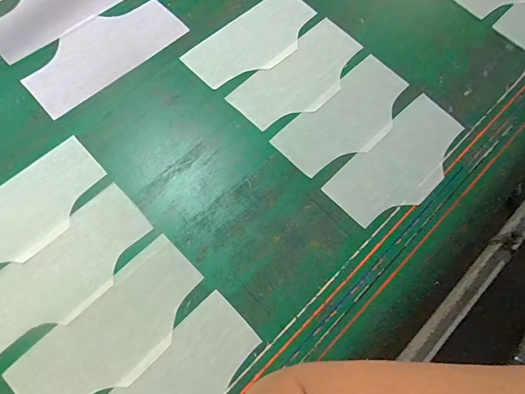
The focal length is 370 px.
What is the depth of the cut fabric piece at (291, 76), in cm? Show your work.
Opposite edges: (249, 120), (352, 38)
Real span ≈ 24.9 cm
Span in pixels = √((352 − 249)² + (120 − 38)²) = 132 px
Depth = focal length × real span / span in pixels = 370 × 24.9 / 132 = 69.8 cm
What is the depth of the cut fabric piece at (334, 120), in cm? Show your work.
Opposite edges: (295, 166), (400, 77)
Real span ≈ 25.0 cm
Span in pixels = √((400 − 295)² + (166 − 77)²) = 138 px
Depth = focal length × real span / span in pixels = 370 × 25.0 / 138 = 67.0 cm
